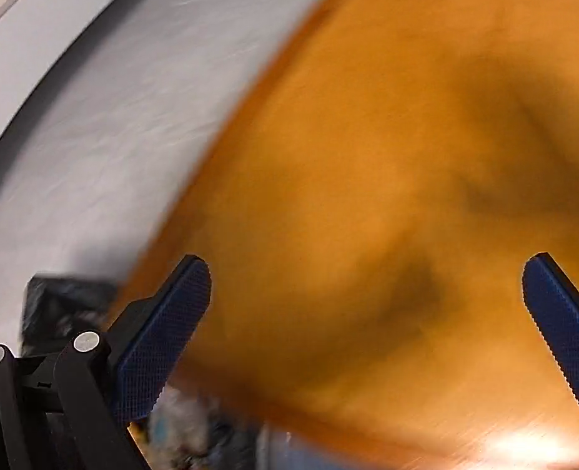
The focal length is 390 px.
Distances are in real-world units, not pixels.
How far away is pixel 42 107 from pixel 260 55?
595mm

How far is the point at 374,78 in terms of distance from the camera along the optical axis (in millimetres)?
199

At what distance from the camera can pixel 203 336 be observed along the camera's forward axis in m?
0.157

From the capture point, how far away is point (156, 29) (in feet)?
2.875

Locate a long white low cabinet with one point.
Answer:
(24, 13)

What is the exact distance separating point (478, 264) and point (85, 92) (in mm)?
954

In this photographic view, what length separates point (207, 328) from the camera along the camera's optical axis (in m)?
0.159

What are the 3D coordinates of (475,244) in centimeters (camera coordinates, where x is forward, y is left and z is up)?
(15.8, -8.2, -0.6)

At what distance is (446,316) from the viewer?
148mm

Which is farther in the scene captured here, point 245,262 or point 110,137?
point 110,137

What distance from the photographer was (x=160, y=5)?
91.6cm

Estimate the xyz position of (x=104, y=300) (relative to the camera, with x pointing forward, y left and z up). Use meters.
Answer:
(0.376, 0.199, -0.076)

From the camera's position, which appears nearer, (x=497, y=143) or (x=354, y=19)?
(x=497, y=143)

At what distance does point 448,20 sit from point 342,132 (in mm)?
123

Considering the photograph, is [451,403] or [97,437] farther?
[451,403]

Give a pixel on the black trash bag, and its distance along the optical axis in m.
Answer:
(61, 313), 0.446 m

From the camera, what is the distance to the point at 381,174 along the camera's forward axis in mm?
176

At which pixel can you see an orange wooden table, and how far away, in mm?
(492, 75), 192 mm

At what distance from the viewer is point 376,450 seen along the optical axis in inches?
5.21

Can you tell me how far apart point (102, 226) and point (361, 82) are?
0.630 metres
